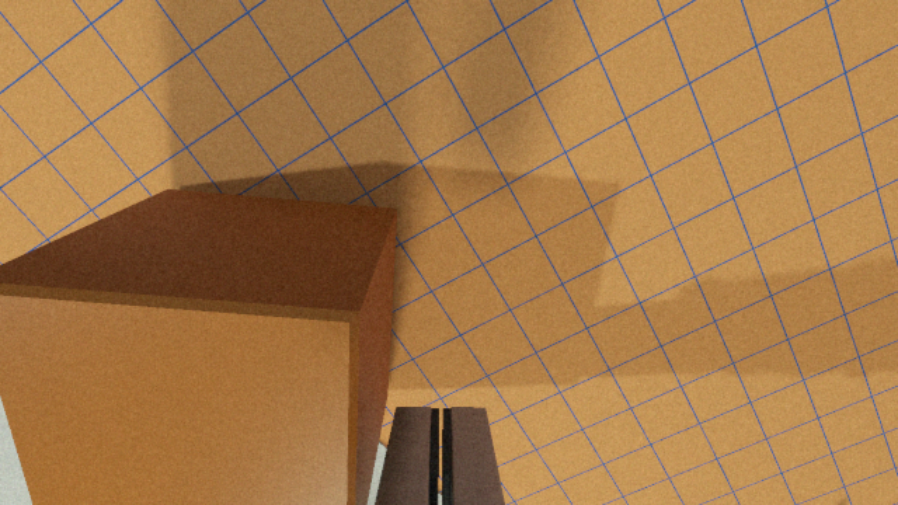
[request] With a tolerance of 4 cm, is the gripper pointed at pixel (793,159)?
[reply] No
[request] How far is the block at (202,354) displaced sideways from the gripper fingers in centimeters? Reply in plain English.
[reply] To line the gripper up with the block at (202,354), it needs to move 3.5 cm to the left.
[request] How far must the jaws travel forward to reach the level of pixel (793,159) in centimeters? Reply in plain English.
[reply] The approach depth from the fingertips to pixel (793,159) is about 3.4 cm.
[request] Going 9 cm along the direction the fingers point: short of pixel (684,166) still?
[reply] No
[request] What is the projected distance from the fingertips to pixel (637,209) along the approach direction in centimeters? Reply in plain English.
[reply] In the gripper's forward direction, the gap from the tips to pixel (637,209) measures 3.5 cm.
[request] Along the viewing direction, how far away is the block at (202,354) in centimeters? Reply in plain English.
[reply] The block at (202,354) lies at roughly 7.3 cm from the camera.
